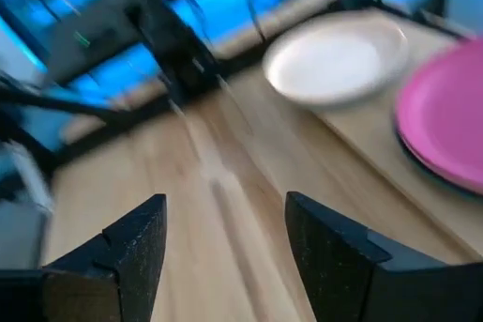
Centering the tool tip on the dark plate located at (x=415, y=152) calls for a sideways translation of 193 millimeters to the right.
The dark plate located at (x=415, y=152) lies ahead of the gripper tips, along the gripper axis, by 169 millimeters.
